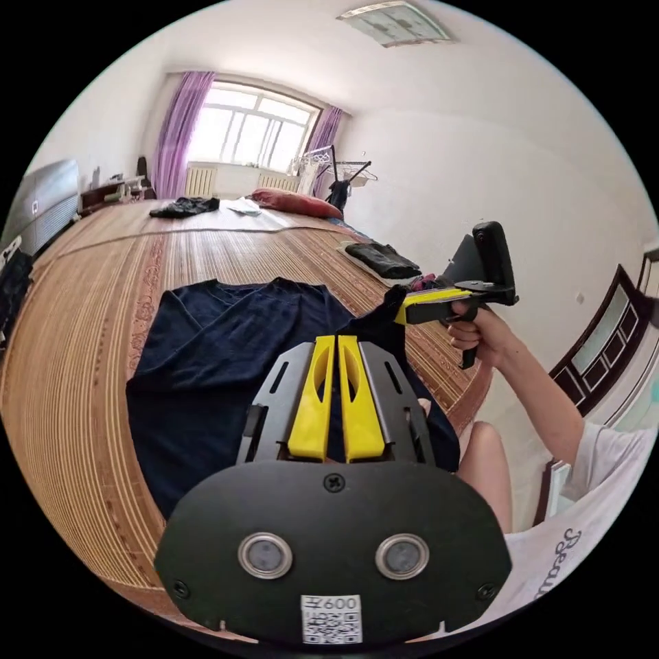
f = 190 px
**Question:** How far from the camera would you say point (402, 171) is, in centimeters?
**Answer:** It's 300.1 cm away.

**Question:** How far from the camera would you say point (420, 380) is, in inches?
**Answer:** Roughly 22.2 in from the viewpoint.

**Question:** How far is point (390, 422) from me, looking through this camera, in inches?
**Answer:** Estimated at 2.8 in.

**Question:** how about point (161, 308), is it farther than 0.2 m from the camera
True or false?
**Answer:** True.

